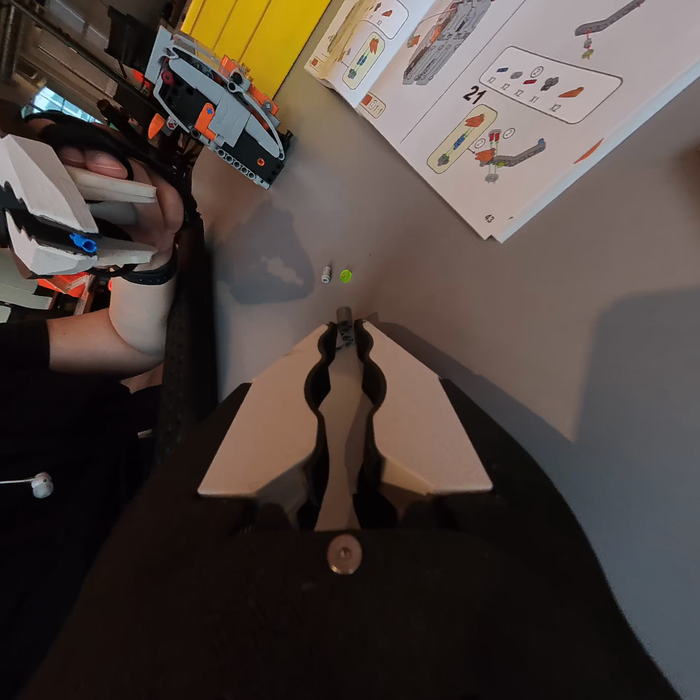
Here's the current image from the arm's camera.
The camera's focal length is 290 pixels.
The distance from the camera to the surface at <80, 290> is 2.468 metres.
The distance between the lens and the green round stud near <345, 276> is 0.189 metres.
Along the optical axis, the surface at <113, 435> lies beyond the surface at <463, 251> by 0.179 metres.
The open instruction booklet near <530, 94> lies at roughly 0.133 metres from the camera.
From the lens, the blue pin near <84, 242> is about 0.120 metres away.
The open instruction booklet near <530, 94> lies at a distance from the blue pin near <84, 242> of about 0.204 metres.
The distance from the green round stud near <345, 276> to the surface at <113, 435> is 0.315 metres.
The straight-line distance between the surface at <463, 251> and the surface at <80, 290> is 3.319 metres.
